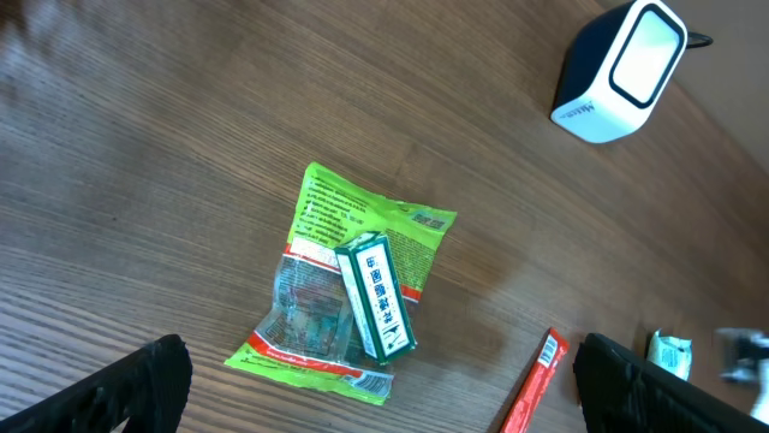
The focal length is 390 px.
Which lateral direction should the white barcode scanner be displaced in so that it is horizontally centred in the frame, the camera remaining stationary?
Answer:
left
Someone wants to drag the green box at [364, 256] to the white barcode scanner. Do they drag it right or left in the picture?
Answer:
right
which direction does the green packet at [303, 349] need to be dragged to reach the white barcode scanner, right or left?
Answer:
right
When the green box at [364, 256] is moved to the green packet, is the motion up or down in the image?
Answer:
down
